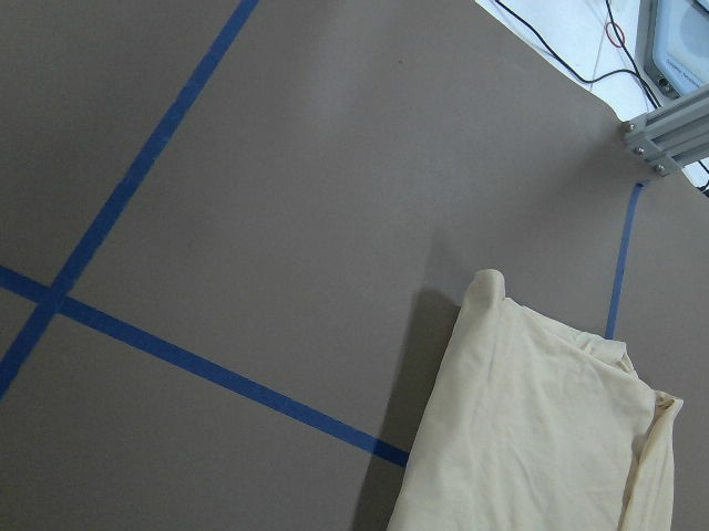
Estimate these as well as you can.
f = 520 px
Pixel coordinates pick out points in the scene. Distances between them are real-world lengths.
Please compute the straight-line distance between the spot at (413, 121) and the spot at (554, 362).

22.2 centimeters

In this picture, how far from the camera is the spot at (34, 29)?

29.5 centimeters

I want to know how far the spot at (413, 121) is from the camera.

41.1 centimeters

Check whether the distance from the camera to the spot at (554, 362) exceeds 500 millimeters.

No

